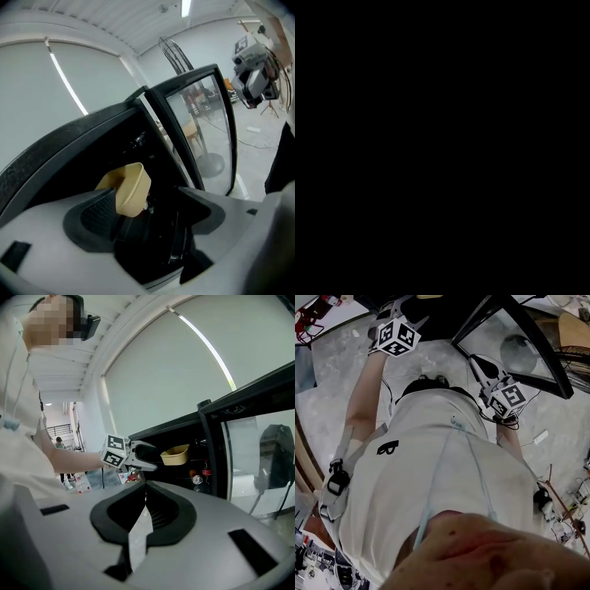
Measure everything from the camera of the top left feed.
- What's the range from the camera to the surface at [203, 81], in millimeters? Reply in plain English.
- The surface at [203, 81] sits 267 millimeters from the camera.
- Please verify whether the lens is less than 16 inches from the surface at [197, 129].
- yes
